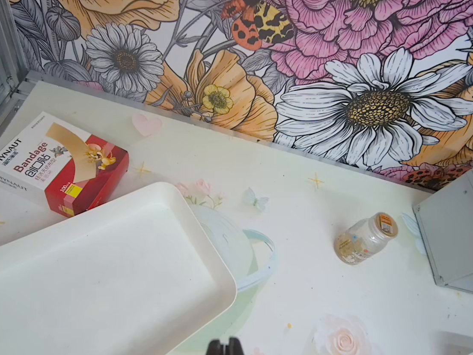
Of two statements, 'the smooth white tray at (66, 310) is left of the centre' and 'the smooth white tray at (66, 310) is right of the centre', which is false, the first or the second? -> the second
With pixel columns counted from the left edge, is the centre column minus the jar at (365, 238)'s column positive or negative? -> negative
If this picture were projected onto a screen, which side would the jar at (365, 238) be on for the audience in front: right or left? -> right
